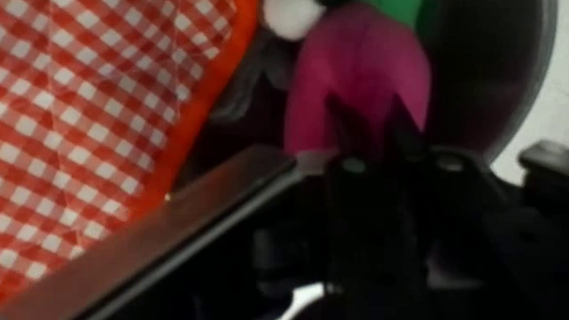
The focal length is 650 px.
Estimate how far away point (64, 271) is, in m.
0.097
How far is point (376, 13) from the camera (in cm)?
18.0
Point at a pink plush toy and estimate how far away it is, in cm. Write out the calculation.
Location: (364, 64)
Endpoints: (293, 78), (430, 78)
Size in pixels = 430 − 293 = 137 px
Actual size ≈ 3.5 cm
Distance = focal length × actual size / size in pixels = 650 × 3.5 / 137 = 16.6 cm
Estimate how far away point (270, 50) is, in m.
0.187
